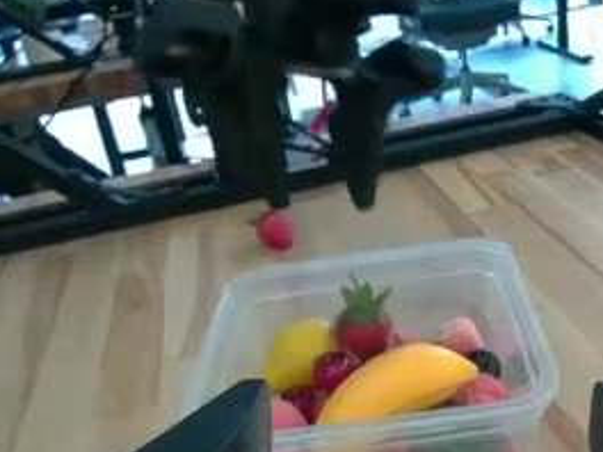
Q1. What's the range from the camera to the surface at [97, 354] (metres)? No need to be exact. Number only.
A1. 0.5

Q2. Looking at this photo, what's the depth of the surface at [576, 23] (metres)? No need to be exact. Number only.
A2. 4.1

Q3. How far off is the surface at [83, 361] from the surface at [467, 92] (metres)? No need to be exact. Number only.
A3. 3.1

